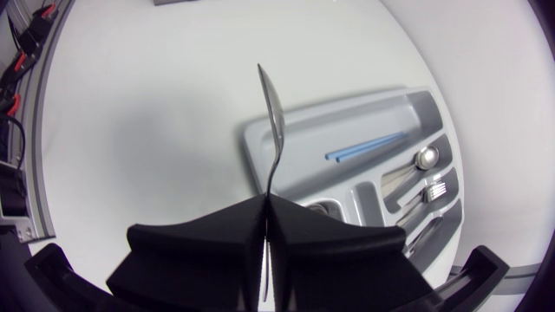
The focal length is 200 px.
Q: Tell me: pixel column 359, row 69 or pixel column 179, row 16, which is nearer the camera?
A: Going with pixel column 179, row 16.
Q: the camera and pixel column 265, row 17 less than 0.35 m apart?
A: yes
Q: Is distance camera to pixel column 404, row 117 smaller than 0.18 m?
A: no
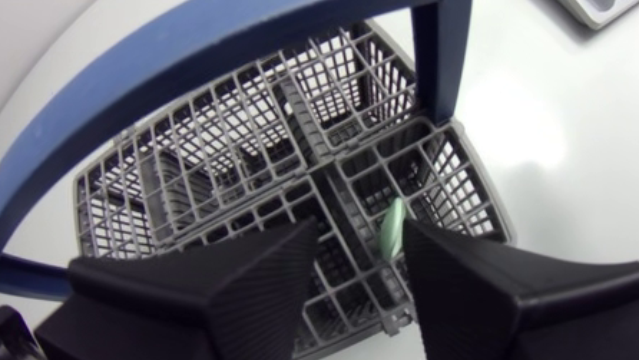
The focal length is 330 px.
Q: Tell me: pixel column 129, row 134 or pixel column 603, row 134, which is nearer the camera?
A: Going with pixel column 129, row 134.
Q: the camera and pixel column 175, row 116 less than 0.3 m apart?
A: yes
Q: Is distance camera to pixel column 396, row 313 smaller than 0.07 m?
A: no
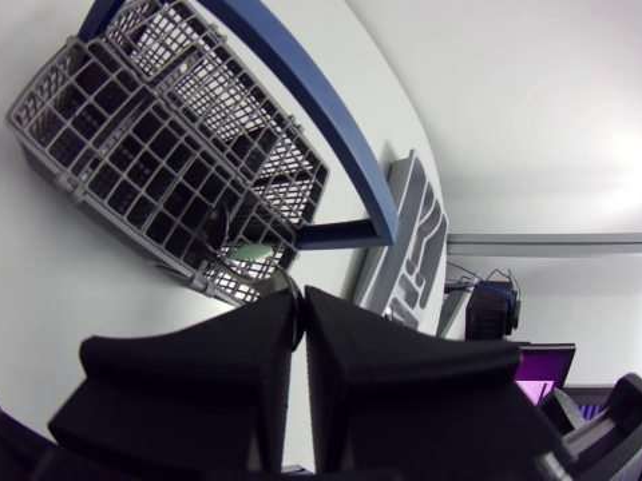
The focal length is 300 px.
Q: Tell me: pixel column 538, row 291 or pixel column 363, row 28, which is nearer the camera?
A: Going with pixel column 363, row 28.
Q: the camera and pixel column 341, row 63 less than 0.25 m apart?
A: no
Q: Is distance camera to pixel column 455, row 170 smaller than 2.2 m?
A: yes
